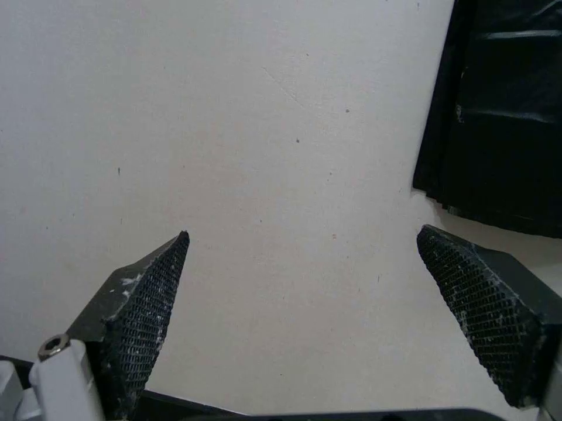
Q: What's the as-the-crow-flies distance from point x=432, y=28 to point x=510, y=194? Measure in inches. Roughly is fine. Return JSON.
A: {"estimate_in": 7}
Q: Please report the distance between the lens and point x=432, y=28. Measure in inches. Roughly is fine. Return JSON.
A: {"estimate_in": 14}
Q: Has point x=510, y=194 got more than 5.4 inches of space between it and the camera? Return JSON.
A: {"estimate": true}
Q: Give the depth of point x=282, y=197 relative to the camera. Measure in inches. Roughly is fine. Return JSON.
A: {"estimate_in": 16}
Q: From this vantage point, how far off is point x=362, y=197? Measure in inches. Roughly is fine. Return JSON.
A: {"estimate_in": 16}
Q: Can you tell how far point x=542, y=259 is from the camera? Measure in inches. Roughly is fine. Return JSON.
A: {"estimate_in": 16}
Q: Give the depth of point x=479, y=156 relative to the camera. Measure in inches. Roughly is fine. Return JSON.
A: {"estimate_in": 13}
